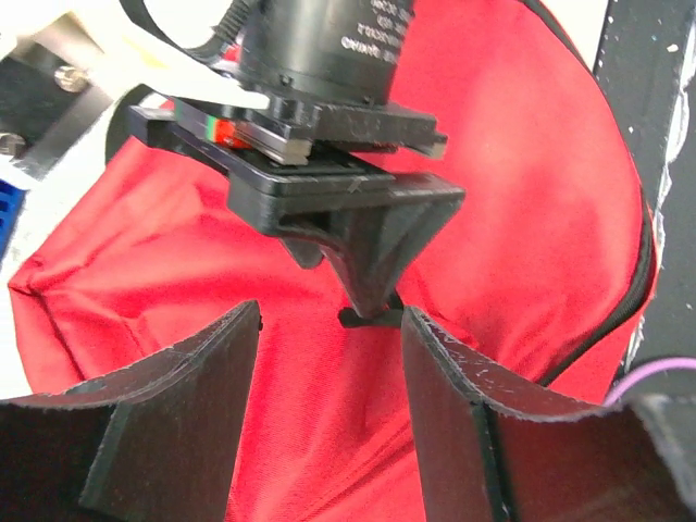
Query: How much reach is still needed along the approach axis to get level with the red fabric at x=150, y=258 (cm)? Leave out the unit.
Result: 10.1
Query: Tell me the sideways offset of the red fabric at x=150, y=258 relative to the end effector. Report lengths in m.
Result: left by 0.127
